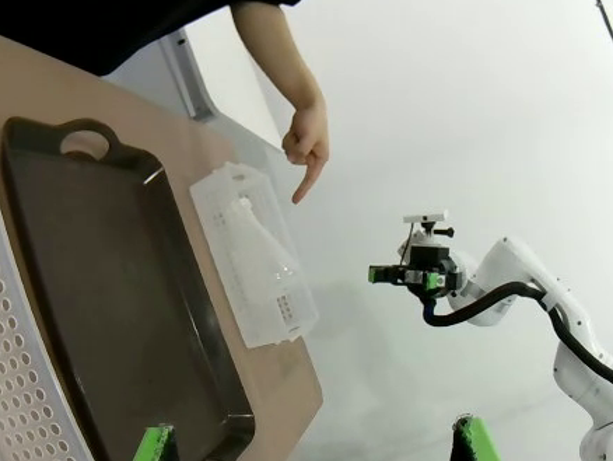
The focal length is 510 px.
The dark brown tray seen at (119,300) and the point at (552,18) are 159.4 cm apart.
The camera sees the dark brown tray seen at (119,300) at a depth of 48.7 cm.
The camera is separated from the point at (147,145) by 69.3 cm.
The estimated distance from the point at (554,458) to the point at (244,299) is 144.8 cm.
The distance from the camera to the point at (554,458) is 153.7 cm.
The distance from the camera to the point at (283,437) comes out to 73.6 cm.
